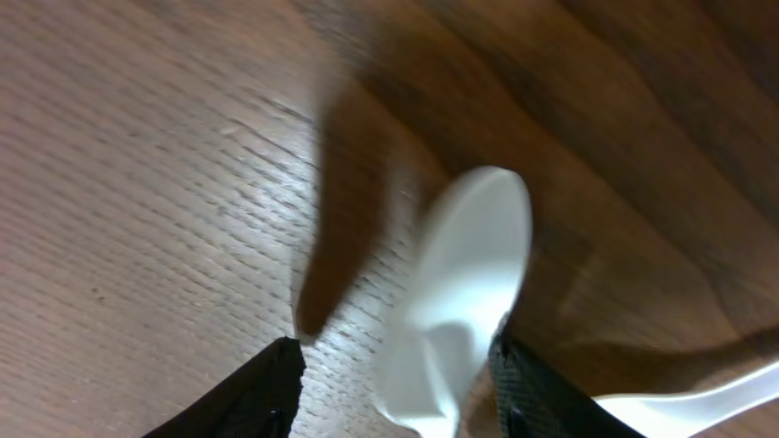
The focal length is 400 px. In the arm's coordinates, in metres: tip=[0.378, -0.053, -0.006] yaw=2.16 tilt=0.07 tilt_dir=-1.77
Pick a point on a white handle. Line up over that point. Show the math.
White handle: pixel (674, 415)
Where the gripper would land: (389, 350)
Gap right in the picture: about 0.072 m
Gap up in the picture: about -0.015 m
Picture right, in the arm's axes = (cos(yaw), sin(yaw)) = (cos(2.16), sin(2.16)) = (-0.556, 0.831)
Picture up, in the arm's axes = (-sin(yaw), cos(yaw)) = (-0.831, -0.556)
Move = gap right * picture right + gap up * picture up = 0.072 * (-0.556, 0.831) + (-0.015) * (-0.831, -0.556) = (-0.028, 0.068) m
New position = tip + move = (0.378, -0.053) + (-0.028, 0.068) = (0.350, 0.015) m
Distance to move = sqrt((-0.028)^2 + 0.068^2) = 0.074 m
Already lined up (within 0.02 m)? 0.074 >= 0.02, so no
